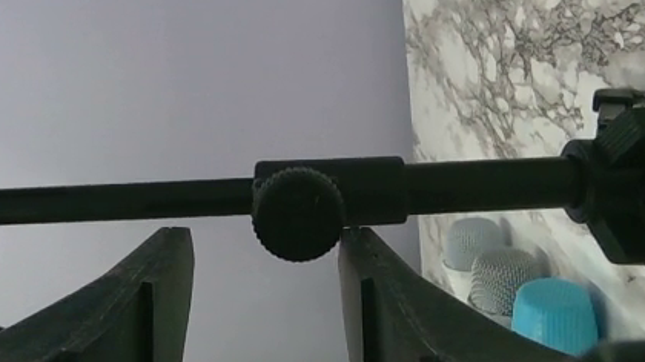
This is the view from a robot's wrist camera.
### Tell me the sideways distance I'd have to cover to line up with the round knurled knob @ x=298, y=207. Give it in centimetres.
Right: 0.8 cm

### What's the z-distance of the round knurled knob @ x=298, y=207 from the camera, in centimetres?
13.4 cm

